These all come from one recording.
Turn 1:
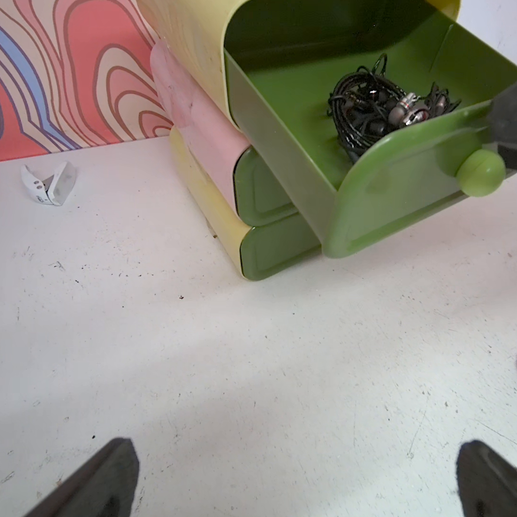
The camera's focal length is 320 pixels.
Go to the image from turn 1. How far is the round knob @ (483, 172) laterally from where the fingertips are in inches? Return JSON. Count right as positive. {"right_in": 3.5}
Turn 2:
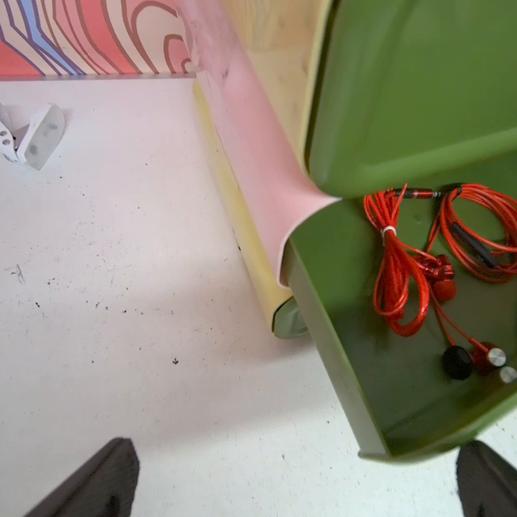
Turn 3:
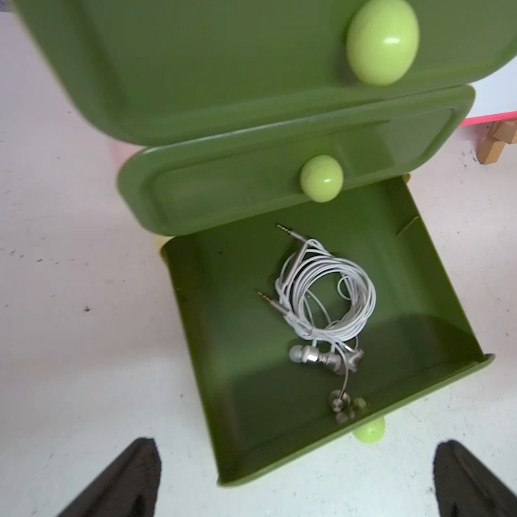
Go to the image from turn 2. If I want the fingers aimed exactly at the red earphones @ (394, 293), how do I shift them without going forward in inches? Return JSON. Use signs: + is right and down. {"right_in": 1.8, "down_in": -0.3}
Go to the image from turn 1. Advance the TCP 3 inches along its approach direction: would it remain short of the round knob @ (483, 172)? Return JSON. {"answer": true}
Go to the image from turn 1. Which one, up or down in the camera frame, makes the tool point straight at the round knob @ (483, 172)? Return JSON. {"answer": "up"}
